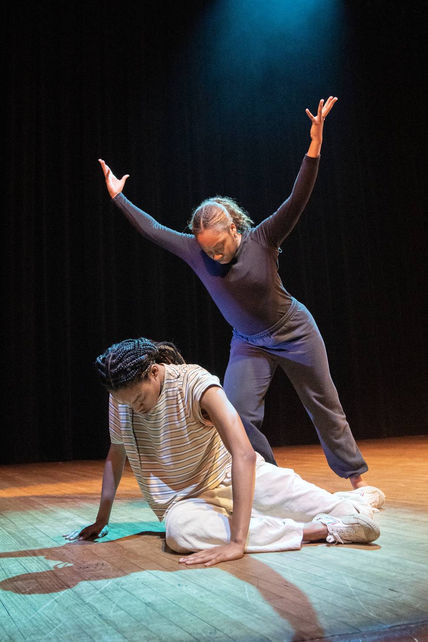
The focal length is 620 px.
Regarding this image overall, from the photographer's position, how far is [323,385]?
7.61ft

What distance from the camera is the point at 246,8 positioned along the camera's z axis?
19.9ft

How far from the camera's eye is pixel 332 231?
6317 mm

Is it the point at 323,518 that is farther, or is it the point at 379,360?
the point at 379,360

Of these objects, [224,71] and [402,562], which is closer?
[402,562]

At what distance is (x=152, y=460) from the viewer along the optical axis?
167 cm

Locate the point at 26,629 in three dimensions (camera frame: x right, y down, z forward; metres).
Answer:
(-0.31, 0.51, 1.06)

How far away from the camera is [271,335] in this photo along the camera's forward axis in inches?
90.3

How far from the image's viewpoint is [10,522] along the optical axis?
7.16ft

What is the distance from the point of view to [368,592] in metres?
1.20

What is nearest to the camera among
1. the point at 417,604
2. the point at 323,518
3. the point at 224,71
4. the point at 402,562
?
the point at 417,604

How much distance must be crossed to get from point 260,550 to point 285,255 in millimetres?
4601

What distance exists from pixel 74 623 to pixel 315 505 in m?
0.82

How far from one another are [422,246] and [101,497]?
585 centimetres

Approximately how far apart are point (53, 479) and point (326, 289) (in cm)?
352

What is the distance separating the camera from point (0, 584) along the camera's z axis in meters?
1.36

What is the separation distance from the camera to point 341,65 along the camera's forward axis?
6679 mm

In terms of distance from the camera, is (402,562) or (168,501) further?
(168,501)

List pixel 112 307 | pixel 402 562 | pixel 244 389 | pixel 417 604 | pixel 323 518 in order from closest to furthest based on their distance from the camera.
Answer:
pixel 417 604, pixel 402 562, pixel 323 518, pixel 244 389, pixel 112 307

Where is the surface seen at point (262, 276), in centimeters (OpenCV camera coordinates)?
(17, -16, 224)

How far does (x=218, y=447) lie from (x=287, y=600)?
0.59m

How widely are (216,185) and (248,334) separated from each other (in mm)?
3625

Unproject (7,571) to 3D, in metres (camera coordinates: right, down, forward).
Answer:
(-0.48, 0.58, 1.48)
